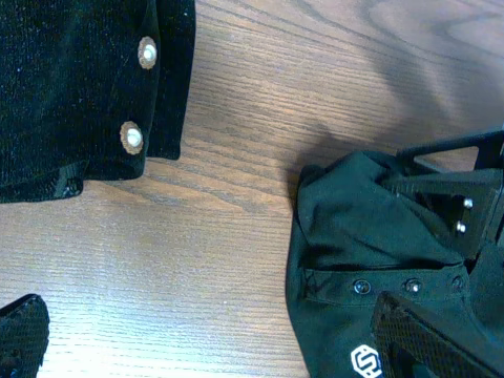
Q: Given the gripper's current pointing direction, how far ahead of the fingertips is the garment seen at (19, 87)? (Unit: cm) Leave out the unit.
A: 18.5
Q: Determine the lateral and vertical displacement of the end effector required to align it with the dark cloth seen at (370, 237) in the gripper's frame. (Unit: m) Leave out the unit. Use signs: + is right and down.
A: (+0.141, +0.091)
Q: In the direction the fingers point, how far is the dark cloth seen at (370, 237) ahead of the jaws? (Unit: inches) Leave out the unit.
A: 6.7
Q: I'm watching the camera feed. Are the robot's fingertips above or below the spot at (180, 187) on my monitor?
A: Below
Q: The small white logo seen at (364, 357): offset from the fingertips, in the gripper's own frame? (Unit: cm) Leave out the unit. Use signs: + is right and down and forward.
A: (+14.0, +18.6, +12.8)
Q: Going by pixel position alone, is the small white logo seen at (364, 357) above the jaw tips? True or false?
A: False
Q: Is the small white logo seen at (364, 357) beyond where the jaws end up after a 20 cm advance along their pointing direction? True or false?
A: False
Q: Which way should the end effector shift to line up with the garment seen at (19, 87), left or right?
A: left
